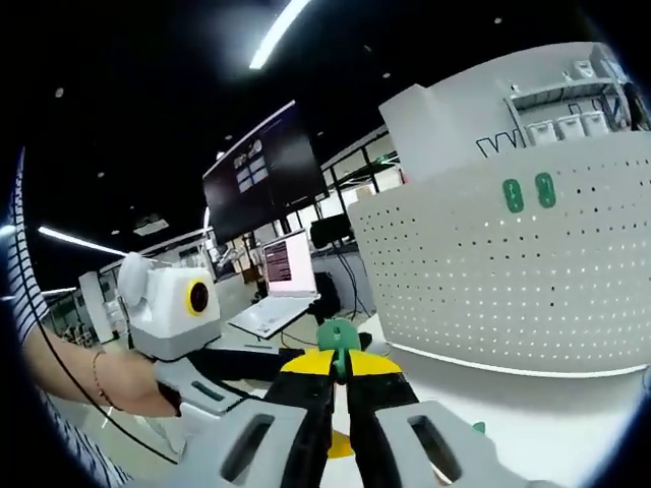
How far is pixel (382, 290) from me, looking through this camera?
18.9 inches
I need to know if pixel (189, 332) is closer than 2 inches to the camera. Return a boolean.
False
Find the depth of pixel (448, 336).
14.4 inches
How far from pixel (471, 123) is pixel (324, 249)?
106.2 inches
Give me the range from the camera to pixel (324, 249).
125.9 inches
